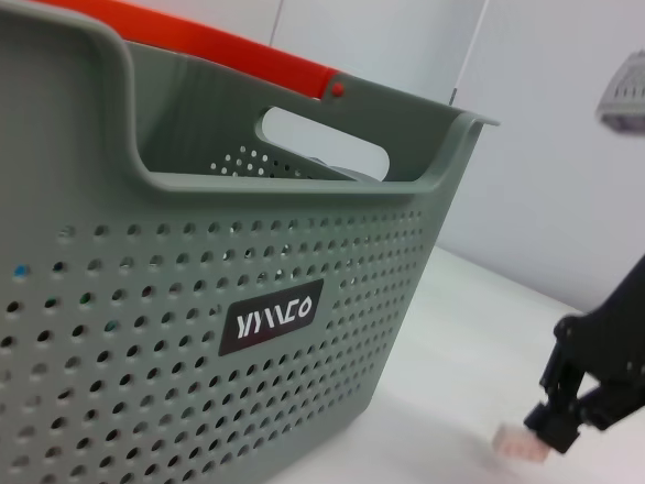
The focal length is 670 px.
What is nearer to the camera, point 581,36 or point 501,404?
point 501,404

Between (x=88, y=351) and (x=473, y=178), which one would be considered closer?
(x=88, y=351)

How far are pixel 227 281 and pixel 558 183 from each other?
2.279 ft

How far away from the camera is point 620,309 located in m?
0.34

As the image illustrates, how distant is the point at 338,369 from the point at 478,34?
0.65 metres

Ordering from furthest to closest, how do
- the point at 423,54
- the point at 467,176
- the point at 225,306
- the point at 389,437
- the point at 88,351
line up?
1. the point at 467,176
2. the point at 423,54
3. the point at 389,437
4. the point at 225,306
5. the point at 88,351

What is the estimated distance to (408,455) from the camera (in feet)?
1.30

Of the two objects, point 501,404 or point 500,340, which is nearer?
point 501,404

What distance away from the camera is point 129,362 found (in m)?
0.21

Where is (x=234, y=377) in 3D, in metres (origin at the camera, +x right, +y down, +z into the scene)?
(-0.033, 0.052, 0.255)

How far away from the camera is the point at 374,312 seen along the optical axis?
0.34 metres

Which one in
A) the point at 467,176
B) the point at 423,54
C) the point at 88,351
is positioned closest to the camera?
the point at 88,351

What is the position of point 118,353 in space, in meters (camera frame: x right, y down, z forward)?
(-0.062, 0.034, 0.203)

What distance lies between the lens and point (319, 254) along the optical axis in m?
0.27

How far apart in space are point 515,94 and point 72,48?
0.77 meters

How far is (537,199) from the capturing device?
852 mm

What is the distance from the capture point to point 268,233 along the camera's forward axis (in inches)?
9.25

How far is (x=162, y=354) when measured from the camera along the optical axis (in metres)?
0.22

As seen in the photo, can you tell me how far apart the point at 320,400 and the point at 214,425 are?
0.08m

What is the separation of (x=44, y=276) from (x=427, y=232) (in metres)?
0.23

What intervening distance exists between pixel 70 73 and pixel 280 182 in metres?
0.09

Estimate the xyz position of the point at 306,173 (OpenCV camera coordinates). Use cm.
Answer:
(-1.1, -4.8, 46.9)

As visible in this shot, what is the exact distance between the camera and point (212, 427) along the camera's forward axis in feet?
0.84
